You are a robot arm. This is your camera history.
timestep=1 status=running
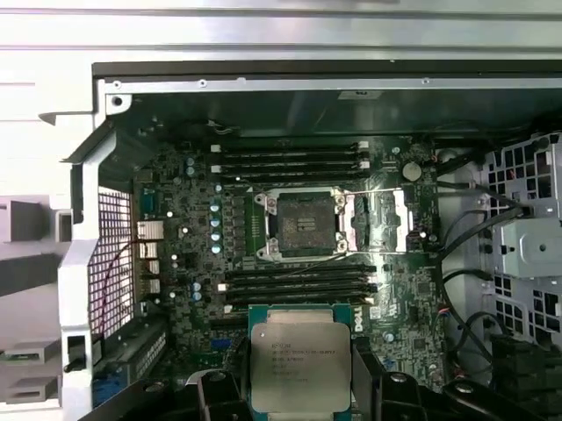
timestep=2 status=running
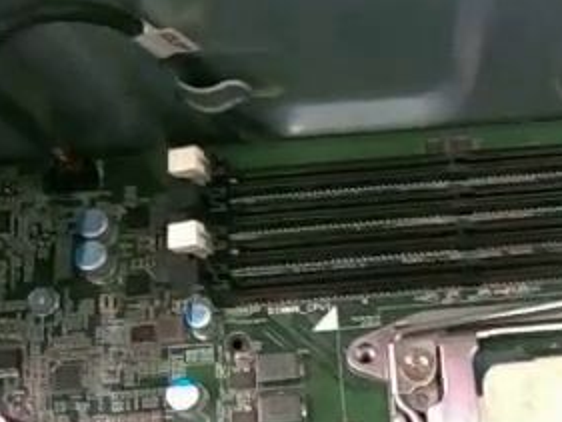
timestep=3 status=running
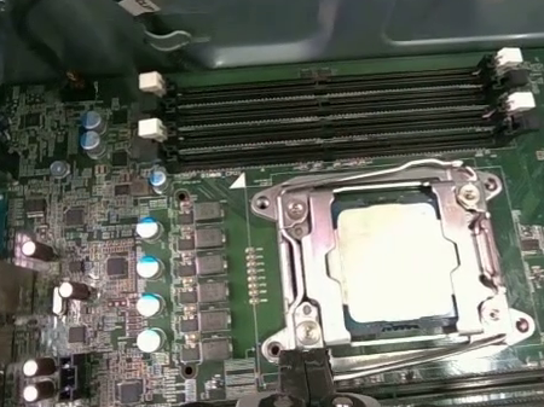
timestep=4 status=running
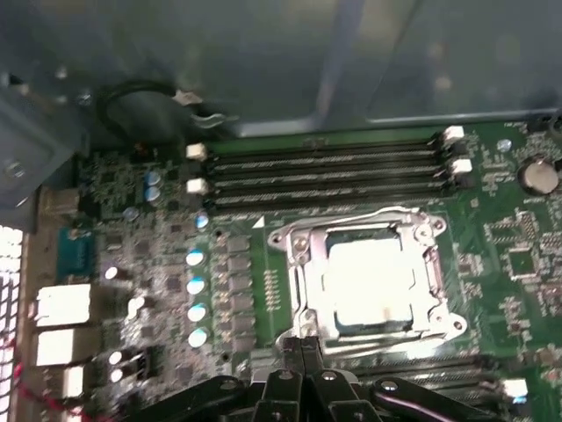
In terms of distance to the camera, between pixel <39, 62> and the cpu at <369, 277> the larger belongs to the cpu at <369, 277>.
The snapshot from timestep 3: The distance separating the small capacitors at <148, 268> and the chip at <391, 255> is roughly 4 inches.
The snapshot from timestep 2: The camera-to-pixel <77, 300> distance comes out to 8 inches.
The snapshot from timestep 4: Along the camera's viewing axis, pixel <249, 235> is 8 inches out.
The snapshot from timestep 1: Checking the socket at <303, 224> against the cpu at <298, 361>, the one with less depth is the cpu.
